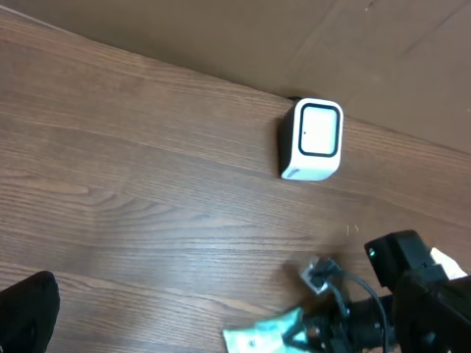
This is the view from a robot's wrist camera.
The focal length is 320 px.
fingertip advance needed to reach the pale green packet located at (257, 338):
9.8 in
the pale green packet located at (257, 338) offset left or right of the gripper:
2.1 in right
Aim at the pale green packet located at (257, 338) image vertical direction:
Down
